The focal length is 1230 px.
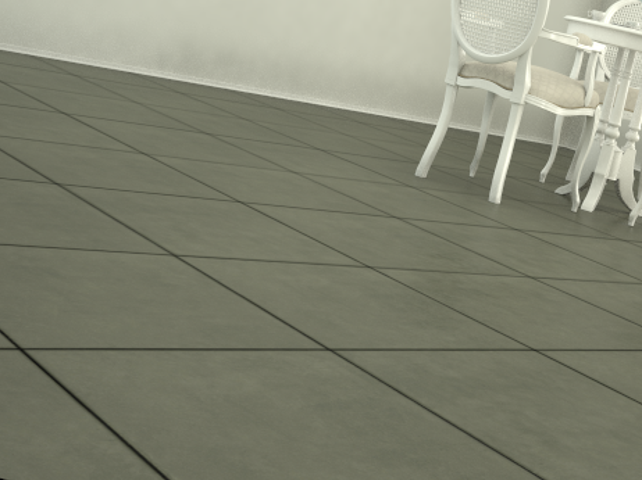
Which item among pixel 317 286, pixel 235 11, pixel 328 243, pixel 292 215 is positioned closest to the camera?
pixel 317 286

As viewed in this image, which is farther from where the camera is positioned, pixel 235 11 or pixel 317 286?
pixel 235 11

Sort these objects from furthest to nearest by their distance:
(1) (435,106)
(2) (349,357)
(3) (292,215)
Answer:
(1) (435,106) > (3) (292,215) > (2) (349,357)

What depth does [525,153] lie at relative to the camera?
298 inches

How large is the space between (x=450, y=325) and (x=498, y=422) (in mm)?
613

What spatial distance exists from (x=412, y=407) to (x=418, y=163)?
3.61 m

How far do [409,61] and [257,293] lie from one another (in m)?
5.33

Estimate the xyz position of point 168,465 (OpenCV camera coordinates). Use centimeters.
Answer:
(-20, 29, 167)

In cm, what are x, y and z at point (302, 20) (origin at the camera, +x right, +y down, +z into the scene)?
(-12, -130, 719)

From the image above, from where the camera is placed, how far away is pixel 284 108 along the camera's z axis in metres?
6.66

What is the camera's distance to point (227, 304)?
2.50m

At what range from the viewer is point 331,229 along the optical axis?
3.55 m

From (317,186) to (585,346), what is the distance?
1.58 meters

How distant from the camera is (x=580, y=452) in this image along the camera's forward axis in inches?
83.0

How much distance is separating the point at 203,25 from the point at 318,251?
3864 mm

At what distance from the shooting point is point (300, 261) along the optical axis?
304 cm

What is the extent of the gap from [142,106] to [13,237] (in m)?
2.74

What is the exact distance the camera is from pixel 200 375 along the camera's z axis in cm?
205

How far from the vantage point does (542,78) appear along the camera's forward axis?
16.3 ft

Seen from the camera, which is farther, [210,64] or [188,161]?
[210,64]

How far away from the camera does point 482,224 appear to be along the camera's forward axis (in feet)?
14.2

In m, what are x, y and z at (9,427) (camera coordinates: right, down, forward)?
(-0.40, 0.24, 1.67)

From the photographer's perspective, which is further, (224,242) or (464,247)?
(464,247)
